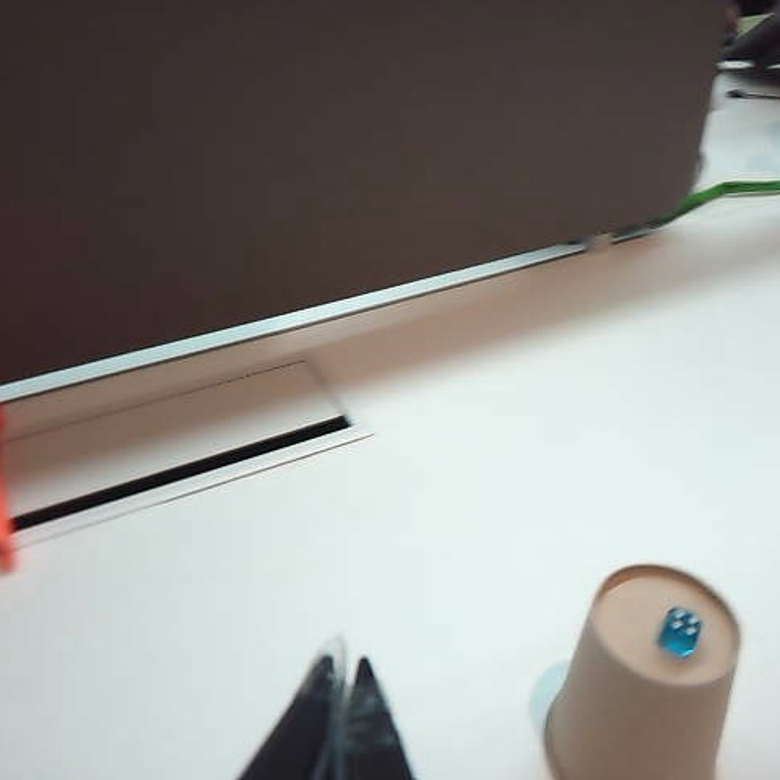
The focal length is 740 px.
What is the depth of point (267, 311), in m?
0.573
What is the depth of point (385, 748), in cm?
7.9
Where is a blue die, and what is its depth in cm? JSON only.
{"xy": [680, 632], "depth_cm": 26.1}
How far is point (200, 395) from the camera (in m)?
0.538
